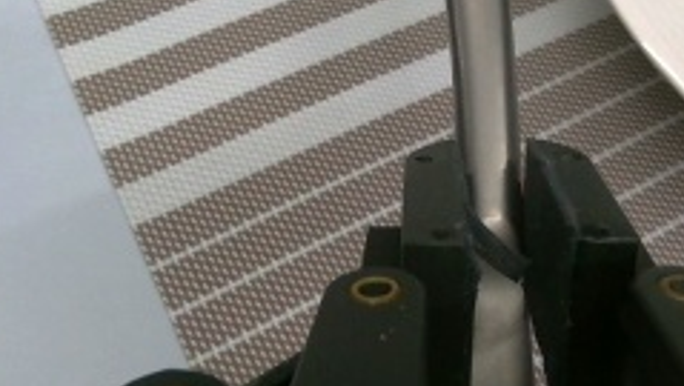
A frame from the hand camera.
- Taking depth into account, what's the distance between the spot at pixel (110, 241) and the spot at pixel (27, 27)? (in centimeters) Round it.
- About 7 cm.
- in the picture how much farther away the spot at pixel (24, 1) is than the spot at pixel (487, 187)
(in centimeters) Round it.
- About 8 cm.
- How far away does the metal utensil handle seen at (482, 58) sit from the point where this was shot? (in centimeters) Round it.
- About 11 cm.
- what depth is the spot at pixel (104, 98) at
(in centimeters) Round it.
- About 18 cm.
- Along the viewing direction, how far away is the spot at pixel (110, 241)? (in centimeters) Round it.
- About 16 cm.
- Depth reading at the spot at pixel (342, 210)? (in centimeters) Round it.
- About 16 cm.
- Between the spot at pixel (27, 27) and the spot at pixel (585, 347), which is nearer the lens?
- The spot at pixel (585, 347).
